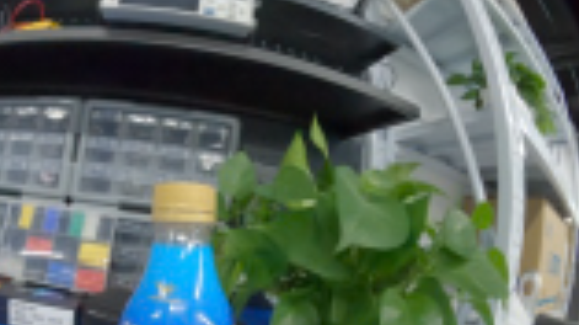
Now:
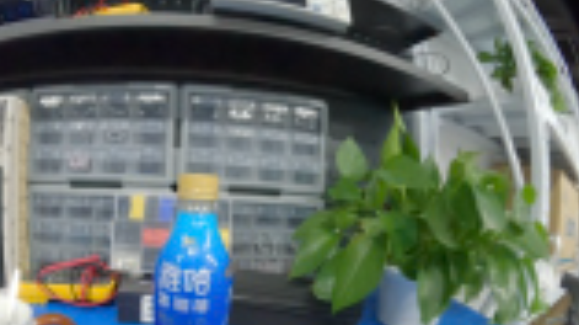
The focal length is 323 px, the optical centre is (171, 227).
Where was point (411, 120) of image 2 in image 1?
[361, 143]
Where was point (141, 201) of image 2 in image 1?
[30, 210]
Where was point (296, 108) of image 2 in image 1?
[202, 125]
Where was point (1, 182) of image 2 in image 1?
out of view
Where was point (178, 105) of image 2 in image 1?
[80, 119]
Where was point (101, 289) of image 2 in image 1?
out of view
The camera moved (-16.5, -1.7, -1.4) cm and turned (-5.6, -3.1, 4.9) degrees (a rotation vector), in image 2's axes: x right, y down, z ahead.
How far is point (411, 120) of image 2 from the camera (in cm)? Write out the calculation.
Same point in image 1: (361, 143)
Lens distortion: too large to triangulate
Estimated depth ≈ 69.0 cm
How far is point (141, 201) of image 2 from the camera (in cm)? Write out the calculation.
Same point in image 1: (30, 210)
Lens distortion: too large to triangulate
Estimated depth ≈ 53.5 cm
